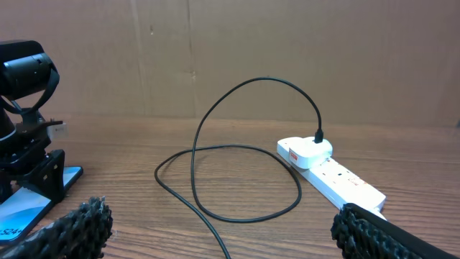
In gripper-forward terms, how far away is the white power strip from the tips? Don't use digits. -> twenty centimetres
to reach the white power strip do the jaws go right? Answer yes or no. -> yes
